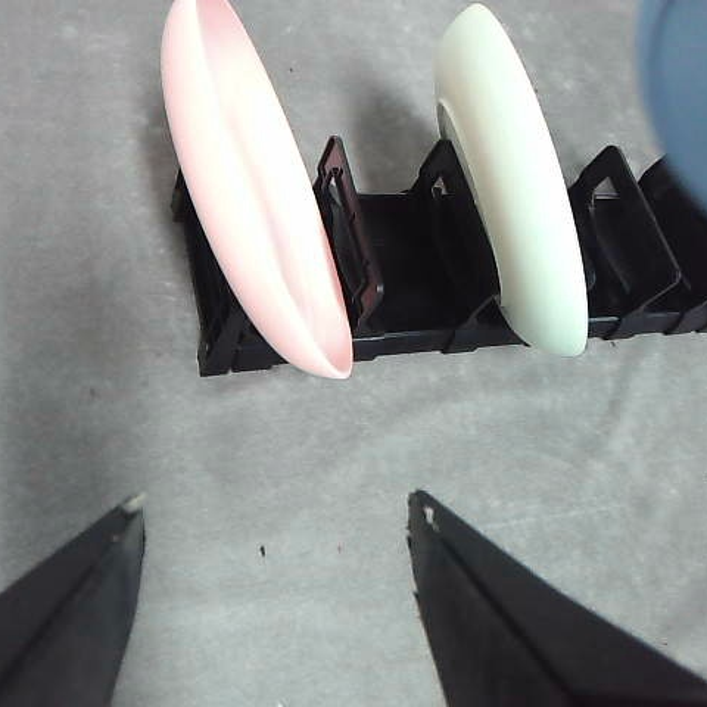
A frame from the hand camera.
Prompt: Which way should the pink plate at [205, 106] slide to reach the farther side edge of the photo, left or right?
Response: right

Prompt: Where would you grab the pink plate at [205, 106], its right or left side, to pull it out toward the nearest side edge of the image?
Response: left

